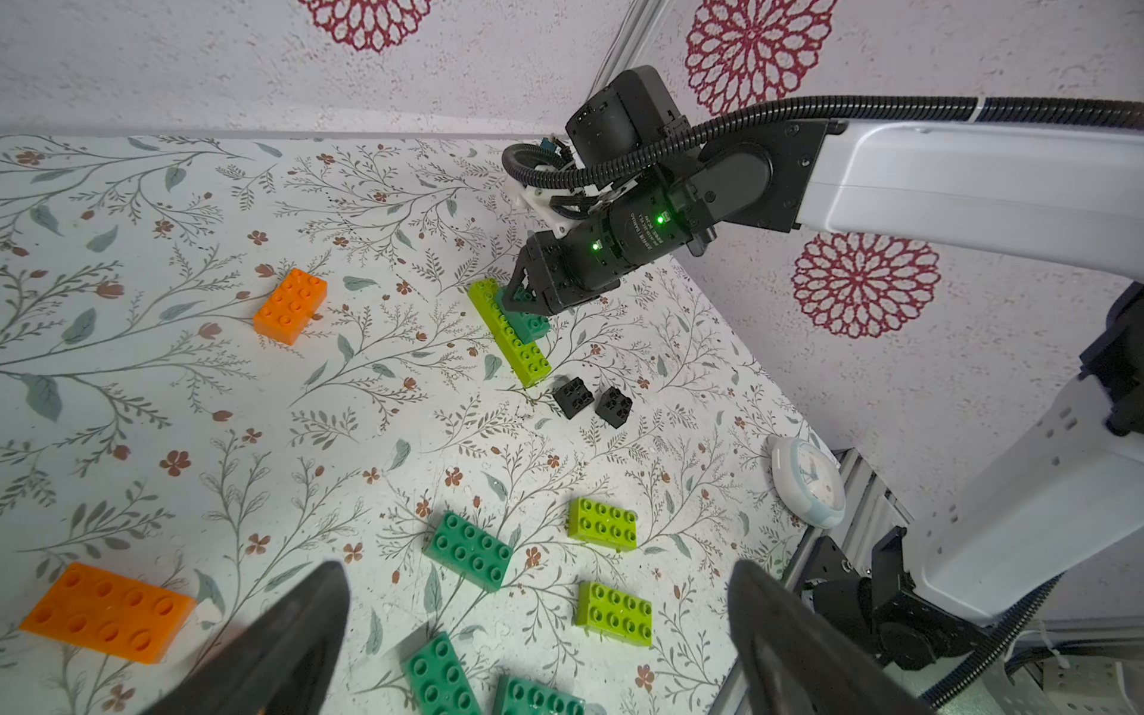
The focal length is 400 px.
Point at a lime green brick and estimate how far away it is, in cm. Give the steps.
Position in the image: (522, 353)
Opposite edges: (476, 281), (539, 380)
Size in the image = √((539 - 476)² + (380 - 281)²) = 117 px
Actual size ≈ 13.0 cm
Distance from the camera = focal length · actual size / size in the image = 400 · 13.0 / 117 = 44.4 cm
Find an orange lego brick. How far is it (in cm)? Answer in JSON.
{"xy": [101, 612], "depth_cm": 22.0}
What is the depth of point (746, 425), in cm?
56.7
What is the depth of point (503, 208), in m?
0.582
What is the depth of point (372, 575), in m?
0.297
